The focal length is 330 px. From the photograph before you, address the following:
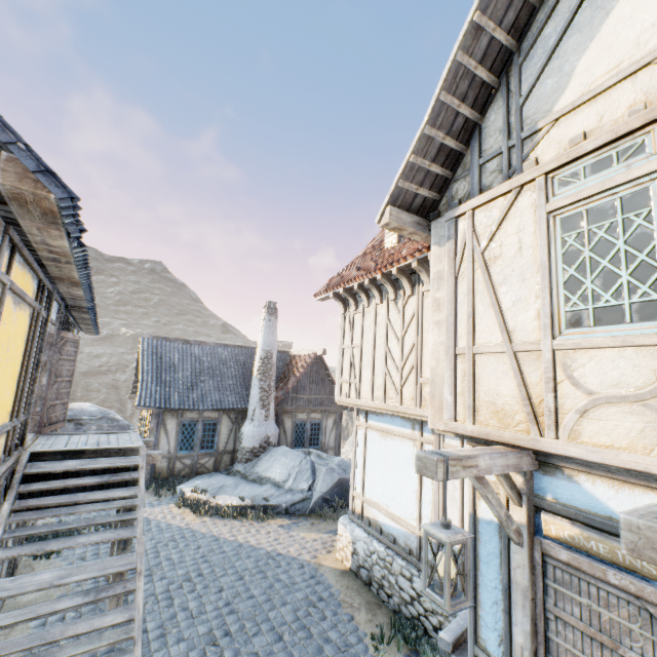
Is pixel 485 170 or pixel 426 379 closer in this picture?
pixel 485 170

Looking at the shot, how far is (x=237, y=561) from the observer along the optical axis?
8141 millimetres

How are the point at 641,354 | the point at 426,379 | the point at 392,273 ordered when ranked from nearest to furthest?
the point at 641,354
the point at 426,379
the point at 392,273

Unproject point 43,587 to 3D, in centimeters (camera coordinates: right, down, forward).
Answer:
(-358, 326, 413)

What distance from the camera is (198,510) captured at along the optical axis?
10641mm

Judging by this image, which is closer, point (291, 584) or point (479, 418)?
point (479, 418)

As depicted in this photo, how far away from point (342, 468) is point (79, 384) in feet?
144

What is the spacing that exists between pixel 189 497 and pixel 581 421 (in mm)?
12193

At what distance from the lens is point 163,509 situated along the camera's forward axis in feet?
35.6

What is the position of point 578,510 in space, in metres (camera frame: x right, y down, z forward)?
(2.31, 1.69, 3.04)

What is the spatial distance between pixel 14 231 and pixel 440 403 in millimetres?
5298

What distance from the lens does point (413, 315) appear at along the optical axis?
6.70 meters

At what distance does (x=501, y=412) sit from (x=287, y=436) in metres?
13.6

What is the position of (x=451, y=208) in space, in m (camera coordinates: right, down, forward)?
(1.82, -1.78, 4.88)

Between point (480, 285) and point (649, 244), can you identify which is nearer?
point (649, 244)

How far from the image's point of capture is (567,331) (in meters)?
3.16

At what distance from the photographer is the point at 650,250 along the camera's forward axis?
8.86ft

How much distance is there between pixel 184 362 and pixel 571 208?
608 inches

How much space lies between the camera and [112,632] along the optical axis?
4078 millimetres

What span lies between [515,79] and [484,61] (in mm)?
475

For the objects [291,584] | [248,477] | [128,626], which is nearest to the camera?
[128,626]

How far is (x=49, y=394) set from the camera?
700cm

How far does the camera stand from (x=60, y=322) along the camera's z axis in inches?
299
